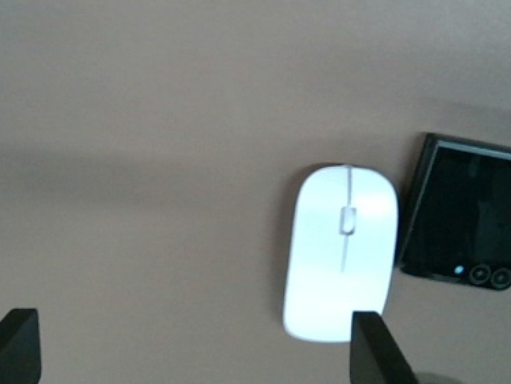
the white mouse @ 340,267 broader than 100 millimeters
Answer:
No.
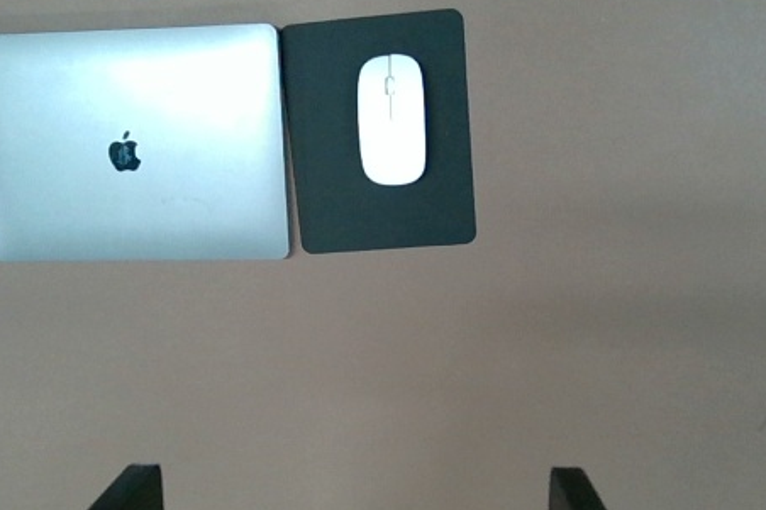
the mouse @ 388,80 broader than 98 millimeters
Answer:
No.
